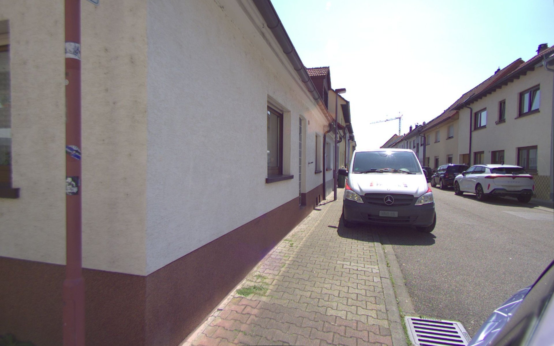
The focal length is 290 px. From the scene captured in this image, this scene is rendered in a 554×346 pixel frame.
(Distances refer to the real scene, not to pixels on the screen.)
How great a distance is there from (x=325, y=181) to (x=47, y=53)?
1067 centimetres

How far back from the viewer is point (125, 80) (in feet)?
6.66

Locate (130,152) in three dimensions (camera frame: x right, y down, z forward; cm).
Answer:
(-101, -12, 203)

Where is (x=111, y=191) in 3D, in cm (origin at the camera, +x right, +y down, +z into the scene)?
(-117, 15, 207)

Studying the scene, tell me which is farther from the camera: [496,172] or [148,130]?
[496,172]

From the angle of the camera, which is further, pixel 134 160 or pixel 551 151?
pixel 551 151

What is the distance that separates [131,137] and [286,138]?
4.31 meters

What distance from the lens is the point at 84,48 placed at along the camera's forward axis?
170 cm

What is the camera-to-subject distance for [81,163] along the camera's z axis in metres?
1.75

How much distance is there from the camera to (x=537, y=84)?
14.3 meters

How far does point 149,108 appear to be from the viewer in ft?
6.56

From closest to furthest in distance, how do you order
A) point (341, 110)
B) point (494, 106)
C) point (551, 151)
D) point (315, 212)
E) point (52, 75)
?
point (52, 75) < point (315, 212) < point (551, 151) < point (494, 106) < point (341, 110)

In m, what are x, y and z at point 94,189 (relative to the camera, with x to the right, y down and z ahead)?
(-1.31, 0.14, 2.10)

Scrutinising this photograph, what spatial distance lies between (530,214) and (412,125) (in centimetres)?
6351

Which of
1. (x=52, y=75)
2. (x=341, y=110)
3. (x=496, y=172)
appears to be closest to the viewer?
(x=52, y=75)

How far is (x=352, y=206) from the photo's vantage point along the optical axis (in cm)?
609

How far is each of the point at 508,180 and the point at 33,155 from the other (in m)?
14.9

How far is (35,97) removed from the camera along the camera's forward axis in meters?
2.23

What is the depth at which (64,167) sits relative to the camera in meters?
2.18

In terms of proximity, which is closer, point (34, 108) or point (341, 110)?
point (34, 108)

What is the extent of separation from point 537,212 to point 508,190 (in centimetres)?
291

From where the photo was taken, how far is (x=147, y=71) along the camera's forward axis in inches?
78.1

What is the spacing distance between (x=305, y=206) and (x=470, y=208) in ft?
19.4
